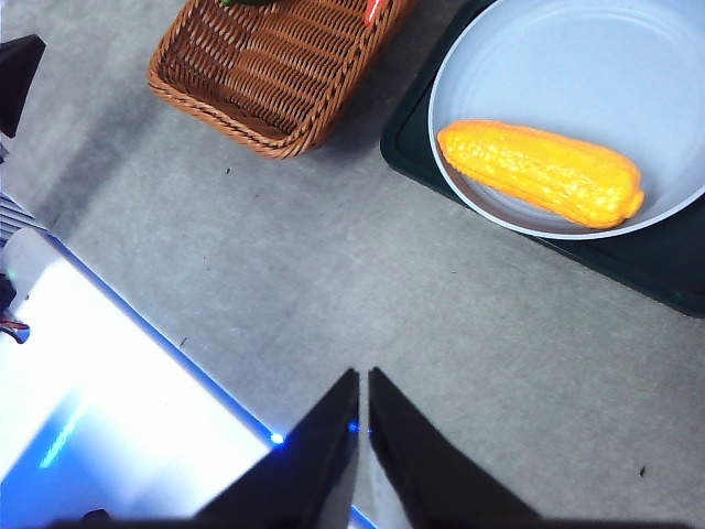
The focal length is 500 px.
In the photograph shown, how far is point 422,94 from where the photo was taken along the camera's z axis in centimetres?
40.2

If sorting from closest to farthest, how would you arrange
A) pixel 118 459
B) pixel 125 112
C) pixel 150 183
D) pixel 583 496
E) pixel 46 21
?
pixel 583 496, pixel 118 459, pixel 150 183, pixel 125 112, pixel 46 21

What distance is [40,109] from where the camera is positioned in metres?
0.590

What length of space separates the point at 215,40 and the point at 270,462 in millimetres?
470

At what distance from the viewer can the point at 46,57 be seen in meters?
0.614

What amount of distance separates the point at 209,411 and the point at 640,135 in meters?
0.372

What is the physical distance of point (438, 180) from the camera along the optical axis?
37.5 cm

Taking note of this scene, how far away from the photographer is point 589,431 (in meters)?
0.301

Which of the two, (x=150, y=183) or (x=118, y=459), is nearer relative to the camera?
(x=118, y=459)

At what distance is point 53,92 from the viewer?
1.932ft

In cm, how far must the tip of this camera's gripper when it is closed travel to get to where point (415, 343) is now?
23.6

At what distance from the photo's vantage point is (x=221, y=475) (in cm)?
37.5

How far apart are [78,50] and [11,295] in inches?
11.86

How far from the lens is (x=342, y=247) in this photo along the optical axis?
1.300 feet

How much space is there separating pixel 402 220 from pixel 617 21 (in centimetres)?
20.8

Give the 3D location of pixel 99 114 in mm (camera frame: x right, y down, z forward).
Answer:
(-287, -163, 547)

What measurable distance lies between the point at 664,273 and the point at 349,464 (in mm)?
281

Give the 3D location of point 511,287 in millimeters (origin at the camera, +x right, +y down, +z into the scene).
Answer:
(103, 17, 341)

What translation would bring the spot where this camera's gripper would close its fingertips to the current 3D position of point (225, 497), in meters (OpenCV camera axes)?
(-0.020, 0.003, -0.053)

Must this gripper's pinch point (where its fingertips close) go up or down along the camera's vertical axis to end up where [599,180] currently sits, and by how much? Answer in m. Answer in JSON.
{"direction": "up", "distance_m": 0.078}

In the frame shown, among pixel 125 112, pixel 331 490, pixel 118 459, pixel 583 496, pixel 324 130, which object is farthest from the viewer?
pixel 125 112

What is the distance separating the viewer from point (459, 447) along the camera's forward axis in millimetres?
325

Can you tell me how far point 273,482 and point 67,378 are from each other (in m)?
0.464

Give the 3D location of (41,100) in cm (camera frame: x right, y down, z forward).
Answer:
(-38.1, -19.3, 59.3)

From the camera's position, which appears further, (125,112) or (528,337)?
(125,112)

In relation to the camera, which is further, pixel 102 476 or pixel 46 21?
pixel 46 21

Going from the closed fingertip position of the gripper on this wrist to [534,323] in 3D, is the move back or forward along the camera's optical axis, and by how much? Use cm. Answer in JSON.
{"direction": "forward", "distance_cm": 20.6}
